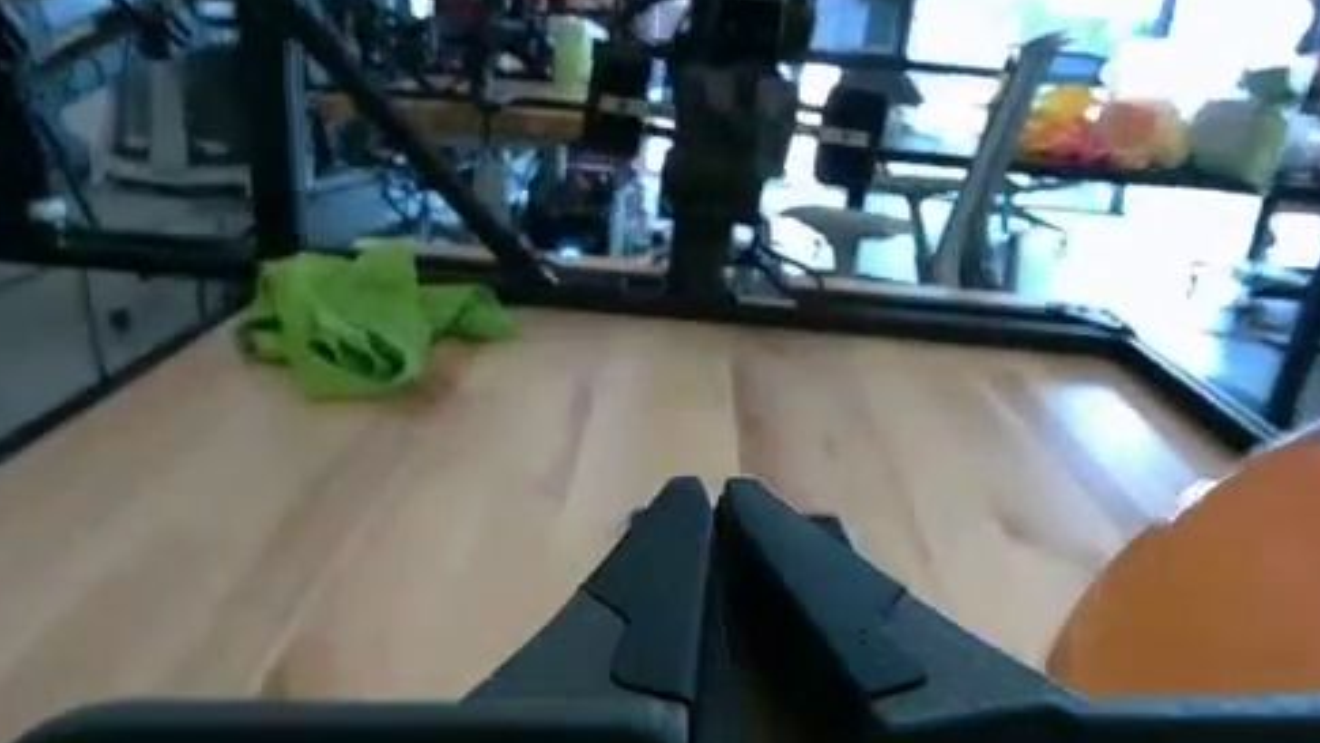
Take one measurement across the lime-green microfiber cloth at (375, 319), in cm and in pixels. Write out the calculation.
Real span ~ 19.4 cm
Edge pixels: (240, 341), (496, 300)
Span in pixels = sqrt((496 - 240)**2 + (341 - 300)**2) = 259 px
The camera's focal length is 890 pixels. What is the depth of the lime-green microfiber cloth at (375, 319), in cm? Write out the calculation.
Distance = focal length * real span / span in pixels = 890 * 19.4 / 259 = 66.7 cm
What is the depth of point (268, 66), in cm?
72.2
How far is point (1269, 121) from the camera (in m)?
2.700
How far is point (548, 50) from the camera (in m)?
3.077
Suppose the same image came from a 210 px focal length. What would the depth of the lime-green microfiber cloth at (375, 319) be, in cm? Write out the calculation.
Distance = focal length * real span / span in pixels = 210 * 19.4 / 259 = 15.7 cm
